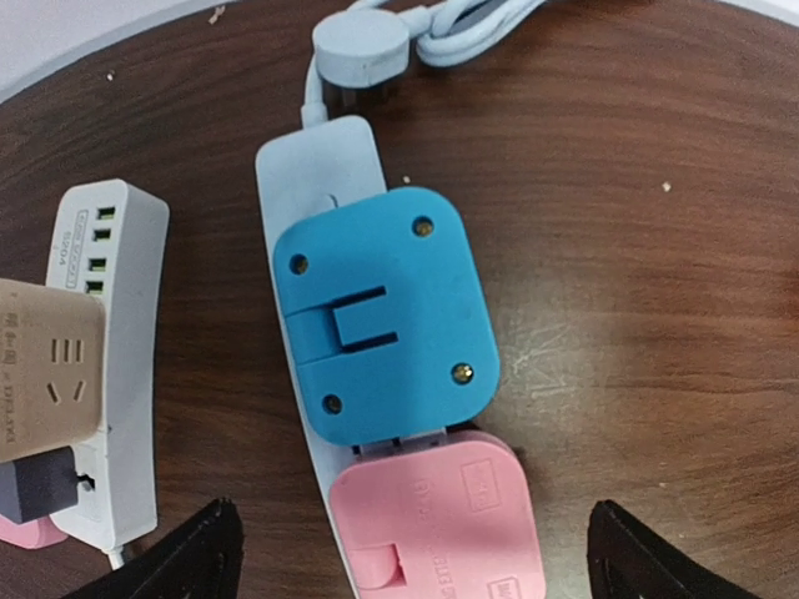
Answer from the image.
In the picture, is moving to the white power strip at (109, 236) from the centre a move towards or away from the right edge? Away from
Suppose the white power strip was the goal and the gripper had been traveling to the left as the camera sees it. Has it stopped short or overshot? Stopped short
